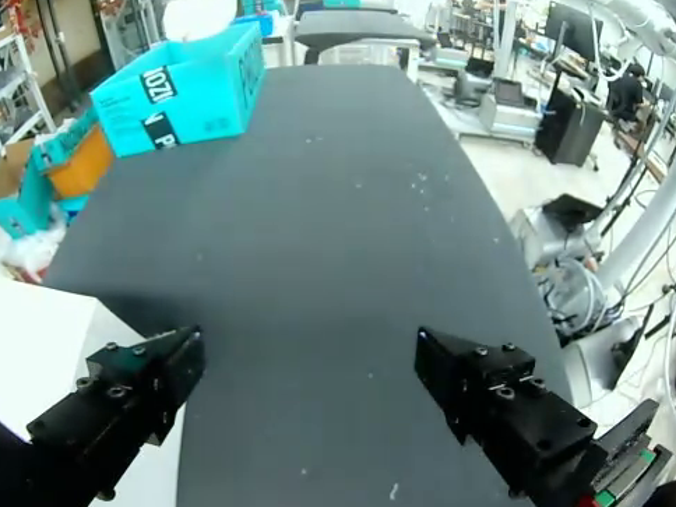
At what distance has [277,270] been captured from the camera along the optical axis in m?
0.311

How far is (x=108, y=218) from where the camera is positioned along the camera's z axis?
0.357m

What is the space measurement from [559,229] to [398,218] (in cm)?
97.3

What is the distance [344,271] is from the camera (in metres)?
0.311

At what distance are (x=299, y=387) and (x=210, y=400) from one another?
82 millimetres

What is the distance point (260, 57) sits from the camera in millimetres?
616

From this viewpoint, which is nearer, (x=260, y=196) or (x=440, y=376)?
(x=440, y=376)

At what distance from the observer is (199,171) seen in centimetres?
41.9

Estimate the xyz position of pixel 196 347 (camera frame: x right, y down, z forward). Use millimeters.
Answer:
(-50, 35, 93)

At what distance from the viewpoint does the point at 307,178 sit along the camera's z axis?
40.3 centimetres

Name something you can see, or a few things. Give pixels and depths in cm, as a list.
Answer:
- shoebox [182, 90]: 38.3 cm

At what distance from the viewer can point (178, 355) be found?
0.263 ft

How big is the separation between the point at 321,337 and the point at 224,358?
0.308 ft

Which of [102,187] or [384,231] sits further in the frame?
[102,187]

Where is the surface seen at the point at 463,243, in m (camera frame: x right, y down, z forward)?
(0.151, -0.010, 0.335)

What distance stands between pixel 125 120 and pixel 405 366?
0.584 metres

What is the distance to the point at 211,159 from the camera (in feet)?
1.431

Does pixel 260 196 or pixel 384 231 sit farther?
pixel 260 196
